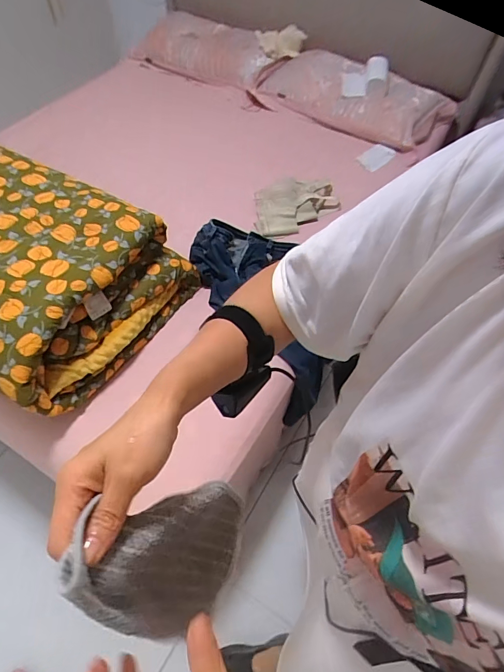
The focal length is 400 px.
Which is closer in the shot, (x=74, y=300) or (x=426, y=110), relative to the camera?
(x=74, y=300)

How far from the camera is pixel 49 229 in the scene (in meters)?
0.891

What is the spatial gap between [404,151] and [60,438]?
144.9 cm

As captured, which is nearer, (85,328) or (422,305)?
(422,305)

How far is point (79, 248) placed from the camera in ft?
2.866

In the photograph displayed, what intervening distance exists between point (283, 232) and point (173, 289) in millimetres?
434

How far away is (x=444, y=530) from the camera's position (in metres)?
0.246

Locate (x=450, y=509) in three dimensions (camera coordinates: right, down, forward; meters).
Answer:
(0.119, 0.104, 0.238)

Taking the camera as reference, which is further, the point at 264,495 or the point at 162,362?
the point at 264,495

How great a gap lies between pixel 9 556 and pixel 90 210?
105.1 centimetres

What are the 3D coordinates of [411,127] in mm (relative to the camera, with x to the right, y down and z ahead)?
(586, -767, 1470)

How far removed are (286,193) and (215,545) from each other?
1132 mm

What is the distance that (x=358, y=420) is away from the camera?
340 mm

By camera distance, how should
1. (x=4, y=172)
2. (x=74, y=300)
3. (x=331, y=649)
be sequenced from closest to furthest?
(x=331, y=649) → (x=74, y=300) → (x=4, y=172)

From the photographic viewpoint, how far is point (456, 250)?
0.712 ft

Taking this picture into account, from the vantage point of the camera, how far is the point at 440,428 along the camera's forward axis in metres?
0.248

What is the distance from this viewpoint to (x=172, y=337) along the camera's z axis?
104.9cm

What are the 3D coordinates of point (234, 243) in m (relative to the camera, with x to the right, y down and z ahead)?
(-0.053, -0.280, 1.210)

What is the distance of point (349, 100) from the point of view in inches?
60.32

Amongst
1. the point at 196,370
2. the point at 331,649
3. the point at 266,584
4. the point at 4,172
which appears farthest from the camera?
the point at 266,584

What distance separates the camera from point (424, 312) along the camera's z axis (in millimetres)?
254

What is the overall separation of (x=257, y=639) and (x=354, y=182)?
58.96 inches

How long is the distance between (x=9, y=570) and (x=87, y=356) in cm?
80.4
